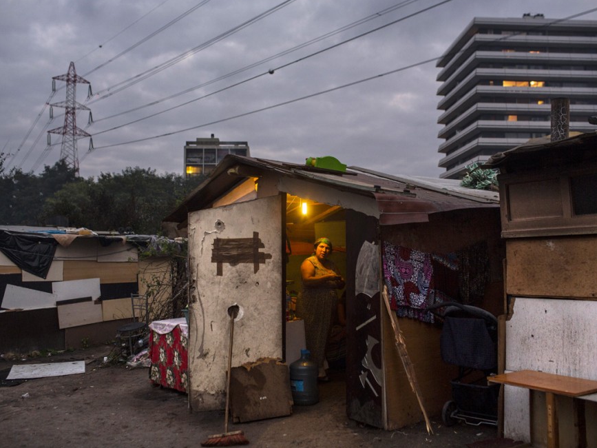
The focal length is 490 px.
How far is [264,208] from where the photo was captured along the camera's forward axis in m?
6.83

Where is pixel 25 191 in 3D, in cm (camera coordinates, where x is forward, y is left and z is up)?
(5591, 3055, 366)

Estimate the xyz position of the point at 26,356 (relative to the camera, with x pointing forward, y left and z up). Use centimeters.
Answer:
(1137, 617, -301)

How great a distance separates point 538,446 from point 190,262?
184 inches

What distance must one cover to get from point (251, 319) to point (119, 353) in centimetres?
513

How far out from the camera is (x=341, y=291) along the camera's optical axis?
9.40 m

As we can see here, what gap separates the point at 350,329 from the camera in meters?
6.18

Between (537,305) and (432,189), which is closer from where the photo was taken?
(537,305)

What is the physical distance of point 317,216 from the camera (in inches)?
372

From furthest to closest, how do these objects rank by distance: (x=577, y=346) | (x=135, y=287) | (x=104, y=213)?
1. (x=104, y=213)
2. (x=135, y=287)
3. (x=577, y=346)

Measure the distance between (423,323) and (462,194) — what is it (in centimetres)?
255

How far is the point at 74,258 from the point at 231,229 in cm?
743

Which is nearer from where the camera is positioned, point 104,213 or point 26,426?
point 26,426

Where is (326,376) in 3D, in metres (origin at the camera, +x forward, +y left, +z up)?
(8.04, -0.45, -2.49)

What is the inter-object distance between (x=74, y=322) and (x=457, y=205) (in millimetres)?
10153

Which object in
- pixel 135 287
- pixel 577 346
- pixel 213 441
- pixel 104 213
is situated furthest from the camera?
pixel 104 213

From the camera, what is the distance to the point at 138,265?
45.9 ft

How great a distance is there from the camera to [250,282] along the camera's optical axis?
6.71 metres

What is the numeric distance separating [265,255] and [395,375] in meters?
2.34

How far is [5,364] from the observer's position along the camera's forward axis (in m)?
10.6

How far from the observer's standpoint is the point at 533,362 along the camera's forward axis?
485 cm

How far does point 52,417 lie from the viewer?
267 inches
